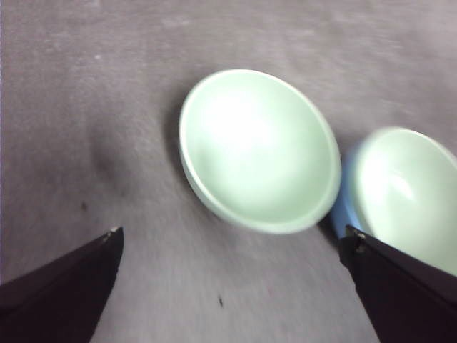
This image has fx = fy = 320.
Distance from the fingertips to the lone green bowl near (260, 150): 18.5 centimeters.
